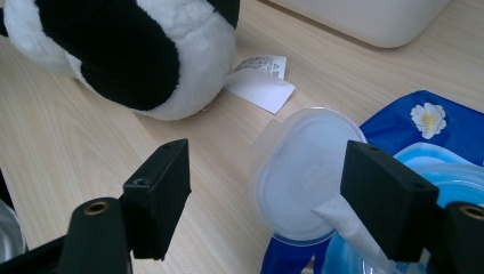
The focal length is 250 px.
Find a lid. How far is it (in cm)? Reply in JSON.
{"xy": [299, 145], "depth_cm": 15.8}
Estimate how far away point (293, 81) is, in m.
0.250
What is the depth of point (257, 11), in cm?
31.6
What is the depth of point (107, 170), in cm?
22.0
